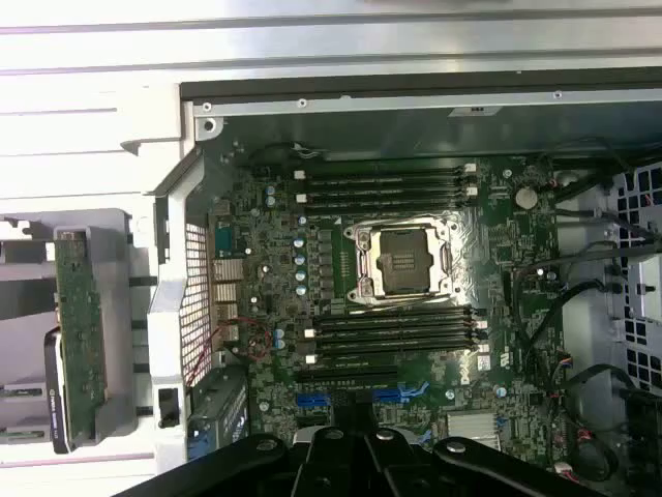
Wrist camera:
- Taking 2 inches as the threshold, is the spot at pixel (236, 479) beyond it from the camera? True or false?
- true
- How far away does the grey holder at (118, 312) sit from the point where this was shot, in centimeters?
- It's about 36.9 centimeters away.
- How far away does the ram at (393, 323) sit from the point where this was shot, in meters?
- I'd say 0.361 meters.
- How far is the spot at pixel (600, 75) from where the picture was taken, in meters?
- 0.220 meters from the camera.
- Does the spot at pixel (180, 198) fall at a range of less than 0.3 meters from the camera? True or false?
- true
